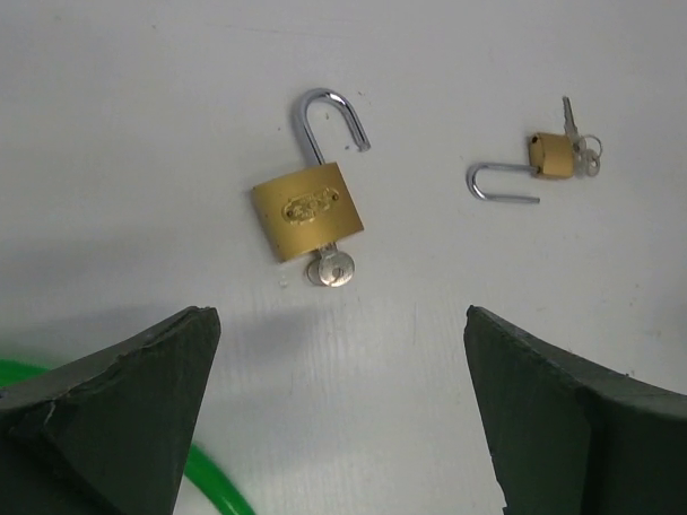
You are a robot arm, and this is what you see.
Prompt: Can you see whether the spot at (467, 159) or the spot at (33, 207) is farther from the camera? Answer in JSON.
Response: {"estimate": "spot at (467, 159)"}

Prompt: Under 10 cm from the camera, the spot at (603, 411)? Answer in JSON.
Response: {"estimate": true}

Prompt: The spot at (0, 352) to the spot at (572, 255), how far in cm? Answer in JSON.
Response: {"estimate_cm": 32.5}

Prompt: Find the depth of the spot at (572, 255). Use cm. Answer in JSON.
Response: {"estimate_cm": 30.4}

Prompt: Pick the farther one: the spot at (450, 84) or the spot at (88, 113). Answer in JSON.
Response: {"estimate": "spot at (450, 84)"}

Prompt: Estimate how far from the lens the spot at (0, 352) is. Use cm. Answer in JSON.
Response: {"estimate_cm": 17.5}

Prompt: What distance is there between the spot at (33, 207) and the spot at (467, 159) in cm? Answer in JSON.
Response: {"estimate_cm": 23.5}

